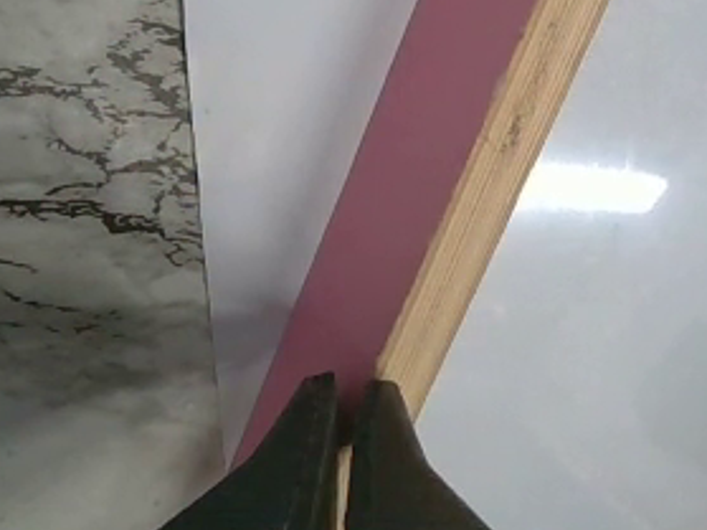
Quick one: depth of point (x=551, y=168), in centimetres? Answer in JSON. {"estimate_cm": 18.6}
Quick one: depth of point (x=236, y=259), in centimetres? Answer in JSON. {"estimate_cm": 14.7}
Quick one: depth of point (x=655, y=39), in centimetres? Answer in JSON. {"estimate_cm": 18.6}
